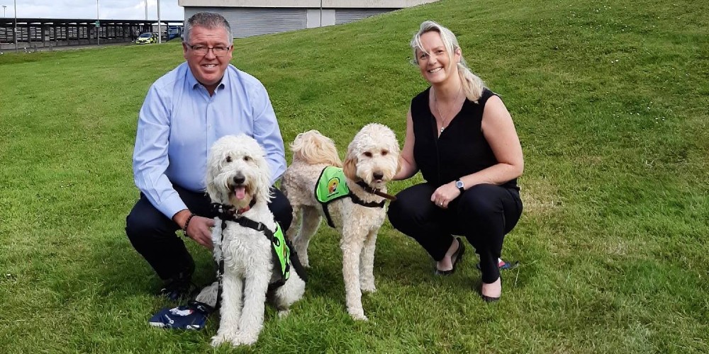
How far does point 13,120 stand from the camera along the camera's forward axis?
1071 cm

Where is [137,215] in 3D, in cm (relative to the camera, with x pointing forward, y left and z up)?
(330, 141, -25)

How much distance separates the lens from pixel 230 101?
11.4 feet

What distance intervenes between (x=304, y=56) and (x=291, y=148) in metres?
10.4

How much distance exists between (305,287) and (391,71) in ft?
26.2

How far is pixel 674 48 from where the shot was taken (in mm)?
9312

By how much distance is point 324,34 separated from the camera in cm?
1828

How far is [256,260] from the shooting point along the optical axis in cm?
290

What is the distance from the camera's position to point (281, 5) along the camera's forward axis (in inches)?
1558

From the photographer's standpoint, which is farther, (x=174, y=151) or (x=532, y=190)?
(x=532, y=190)

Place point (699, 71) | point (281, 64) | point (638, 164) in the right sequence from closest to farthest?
1. point (638, 164)
2. point (699, 71)
3. point (281, 64)

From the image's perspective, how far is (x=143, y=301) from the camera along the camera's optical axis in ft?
11.3

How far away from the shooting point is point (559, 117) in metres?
7.69

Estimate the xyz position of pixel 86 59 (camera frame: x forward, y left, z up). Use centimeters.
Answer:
(2469, 1299, 573)

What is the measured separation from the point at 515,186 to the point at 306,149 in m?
1.60

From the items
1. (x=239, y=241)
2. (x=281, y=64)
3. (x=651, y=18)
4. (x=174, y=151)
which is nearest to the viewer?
(x=239, y=241)

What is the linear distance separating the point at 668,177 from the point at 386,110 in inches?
181

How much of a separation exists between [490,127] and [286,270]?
1649 mm

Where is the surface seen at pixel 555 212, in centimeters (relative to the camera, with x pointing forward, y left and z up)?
(503, -199, -35)

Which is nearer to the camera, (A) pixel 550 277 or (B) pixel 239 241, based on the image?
(B) pixel 239 241

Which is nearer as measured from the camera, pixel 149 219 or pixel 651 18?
pixel 149 219

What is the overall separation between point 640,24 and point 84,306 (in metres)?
11.9

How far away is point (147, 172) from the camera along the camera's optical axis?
3219 millimetres
